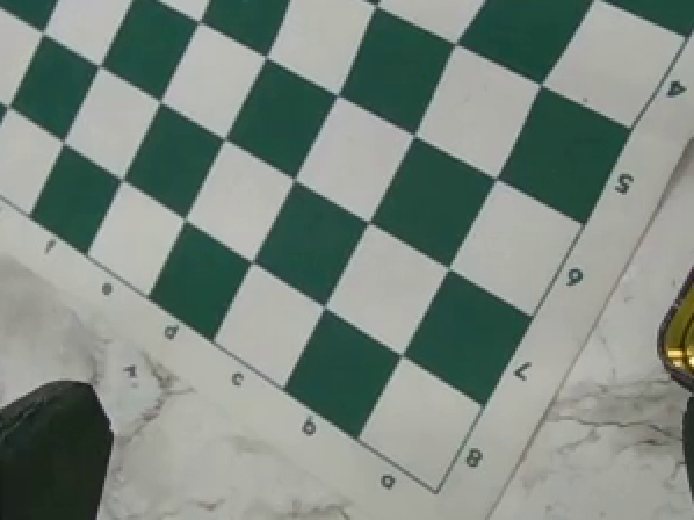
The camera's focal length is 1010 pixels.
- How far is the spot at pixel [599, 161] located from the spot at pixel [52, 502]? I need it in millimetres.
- approximately 259 millimetres
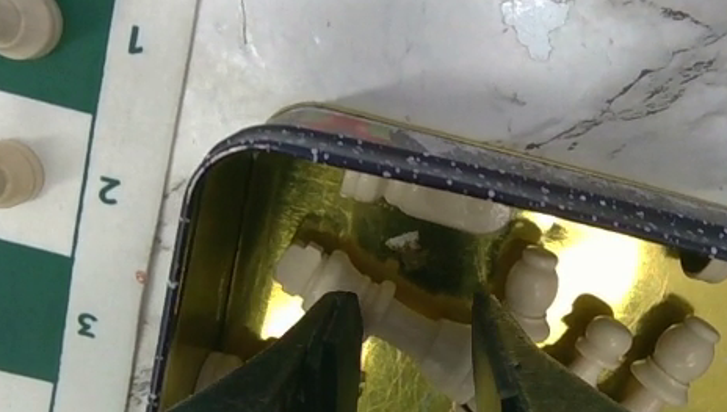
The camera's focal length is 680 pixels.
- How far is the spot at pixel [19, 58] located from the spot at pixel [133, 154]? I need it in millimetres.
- approximately 32 millimetres
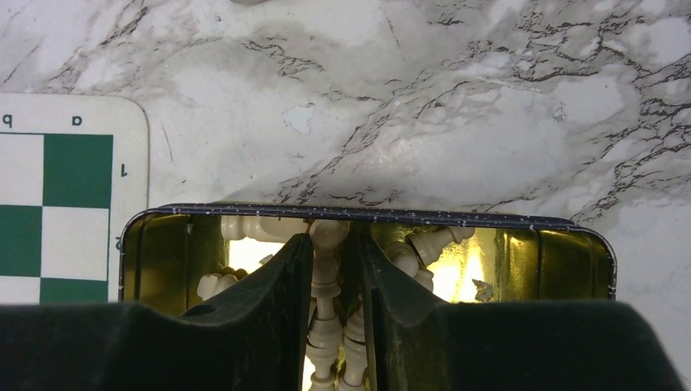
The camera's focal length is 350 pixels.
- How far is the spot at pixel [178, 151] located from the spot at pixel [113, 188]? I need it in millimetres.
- approximately 39 millimetres
